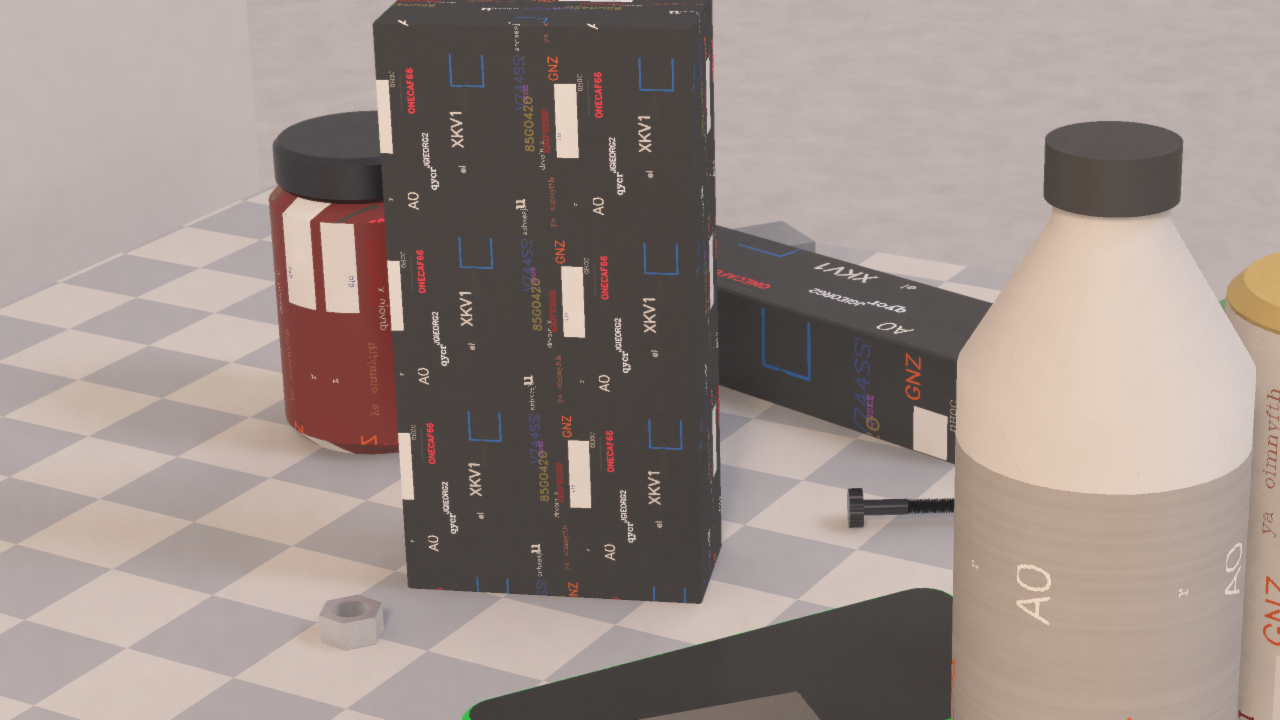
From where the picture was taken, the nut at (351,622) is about 765 millimetres away.
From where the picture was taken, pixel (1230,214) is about 3159 millimetres away.
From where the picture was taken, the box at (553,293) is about 762 millimetres away.
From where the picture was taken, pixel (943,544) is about 822 millimetres away.
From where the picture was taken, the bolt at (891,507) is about 832 millimetres away.
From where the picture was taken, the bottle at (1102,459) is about 597 millimetres away.
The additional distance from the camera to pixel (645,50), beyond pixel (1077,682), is 114 millimetres.
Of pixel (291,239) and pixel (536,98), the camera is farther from pixel (291,239).
